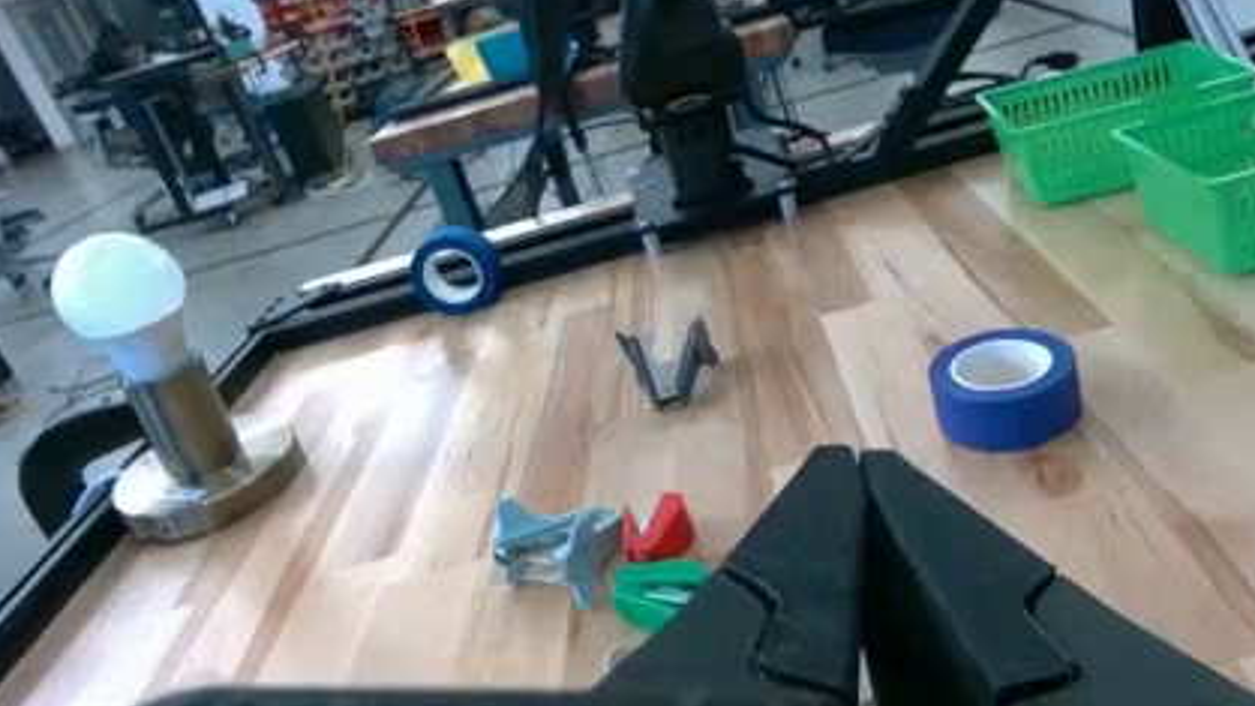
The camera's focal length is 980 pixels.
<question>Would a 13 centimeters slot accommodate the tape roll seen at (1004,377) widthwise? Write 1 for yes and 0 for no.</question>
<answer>1</answer>
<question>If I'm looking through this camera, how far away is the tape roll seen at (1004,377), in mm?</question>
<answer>roughly 420 millimeters</answer>
